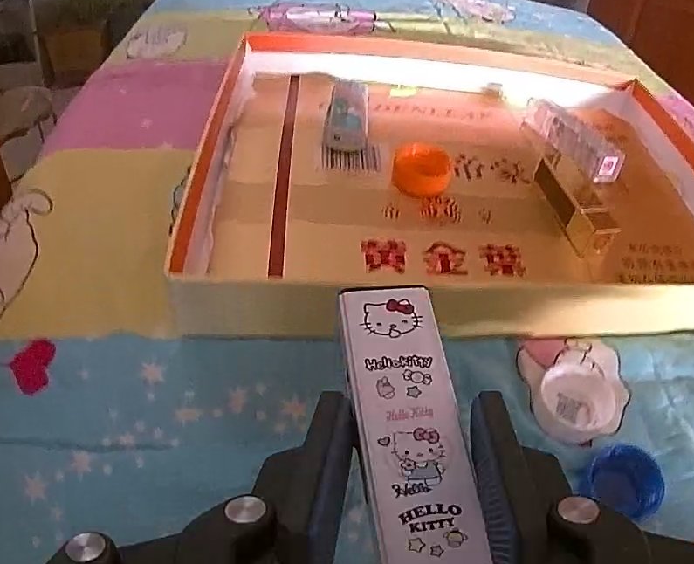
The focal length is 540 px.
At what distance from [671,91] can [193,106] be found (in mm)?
450

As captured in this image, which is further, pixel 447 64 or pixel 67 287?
pixel 447 64

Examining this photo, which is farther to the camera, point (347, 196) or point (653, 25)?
point (653, 25)

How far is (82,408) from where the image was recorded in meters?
0.17

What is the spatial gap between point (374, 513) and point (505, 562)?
0.04 metres

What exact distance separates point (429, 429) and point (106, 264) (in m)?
0.17

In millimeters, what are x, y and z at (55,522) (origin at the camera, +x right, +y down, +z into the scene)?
(-97, 77, 144)

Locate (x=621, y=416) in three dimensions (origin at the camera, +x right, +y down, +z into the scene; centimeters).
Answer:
(10.7, 5.5, 18.8)

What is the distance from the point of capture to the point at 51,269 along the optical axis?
0.22m

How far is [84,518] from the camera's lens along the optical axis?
0.15 m

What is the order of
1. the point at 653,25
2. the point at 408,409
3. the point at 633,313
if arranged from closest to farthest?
the point at 408,409 → the point at 633,313 → the point at 653,25

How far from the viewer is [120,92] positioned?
12.91 inches

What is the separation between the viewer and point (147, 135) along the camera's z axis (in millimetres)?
293

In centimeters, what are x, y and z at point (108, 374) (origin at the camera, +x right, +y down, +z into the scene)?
(-9.0, 3.4, 18.6)

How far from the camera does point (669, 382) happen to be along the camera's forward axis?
0.653 ft

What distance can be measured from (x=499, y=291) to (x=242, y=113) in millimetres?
199

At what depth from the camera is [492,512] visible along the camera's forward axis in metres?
0.09

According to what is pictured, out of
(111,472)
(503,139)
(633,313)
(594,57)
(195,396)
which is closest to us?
(111,472)

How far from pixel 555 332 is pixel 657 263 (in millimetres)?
94

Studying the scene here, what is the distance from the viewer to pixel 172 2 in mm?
482

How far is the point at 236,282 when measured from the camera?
0.589 ft

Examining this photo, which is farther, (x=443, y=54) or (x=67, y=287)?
(x=443, y=54)

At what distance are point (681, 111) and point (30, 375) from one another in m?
0.53
